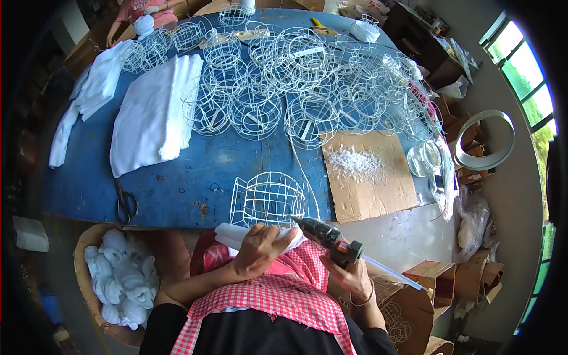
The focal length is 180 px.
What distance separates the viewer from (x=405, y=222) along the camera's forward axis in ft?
3.79

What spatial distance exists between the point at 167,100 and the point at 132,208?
335 millimetres

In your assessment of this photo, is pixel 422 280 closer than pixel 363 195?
No

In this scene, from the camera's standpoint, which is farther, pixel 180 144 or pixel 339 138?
pixel 339 138

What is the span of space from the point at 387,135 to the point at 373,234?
0.86 m

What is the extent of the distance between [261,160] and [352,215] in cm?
28.4

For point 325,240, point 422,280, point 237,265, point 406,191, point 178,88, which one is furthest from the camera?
point 422,280

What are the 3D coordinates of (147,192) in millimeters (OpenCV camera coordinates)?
(-389, 34, 422)

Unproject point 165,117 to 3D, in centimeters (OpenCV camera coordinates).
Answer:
(-32.5, -17.5, 40.8)

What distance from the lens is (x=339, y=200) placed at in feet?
1.52

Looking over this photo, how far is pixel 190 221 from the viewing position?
1.380ft

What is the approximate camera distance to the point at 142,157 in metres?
0.39

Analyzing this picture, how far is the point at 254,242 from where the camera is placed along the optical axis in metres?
0.29

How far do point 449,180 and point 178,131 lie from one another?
97.2cm

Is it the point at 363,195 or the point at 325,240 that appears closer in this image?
the point at 325,240

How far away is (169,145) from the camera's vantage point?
16.17 inches

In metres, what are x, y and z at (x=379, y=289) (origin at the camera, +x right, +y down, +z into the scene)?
(0.364, 0.408, 0.517)

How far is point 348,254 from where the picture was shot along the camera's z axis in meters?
0.23

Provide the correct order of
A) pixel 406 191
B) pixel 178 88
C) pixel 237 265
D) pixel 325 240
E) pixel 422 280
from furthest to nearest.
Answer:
pixel 422 280 > pixel 406 191 > pixel 178 88 > pixel 237 265 > pixel 325 240

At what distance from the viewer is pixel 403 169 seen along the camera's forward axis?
509 mm

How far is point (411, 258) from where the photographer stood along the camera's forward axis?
1.10 meters

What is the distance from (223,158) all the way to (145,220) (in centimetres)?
29.7

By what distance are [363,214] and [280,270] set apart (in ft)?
0.87
